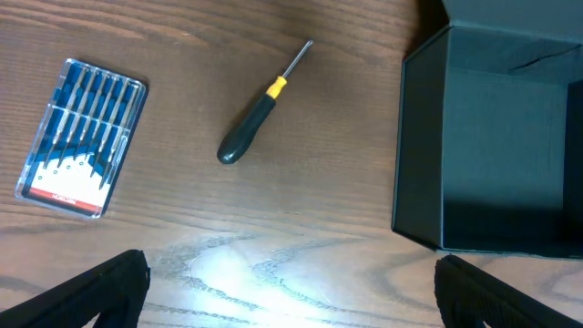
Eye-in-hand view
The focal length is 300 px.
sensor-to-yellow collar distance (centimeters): 28.3
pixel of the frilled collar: not in view
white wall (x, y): no white wall visible
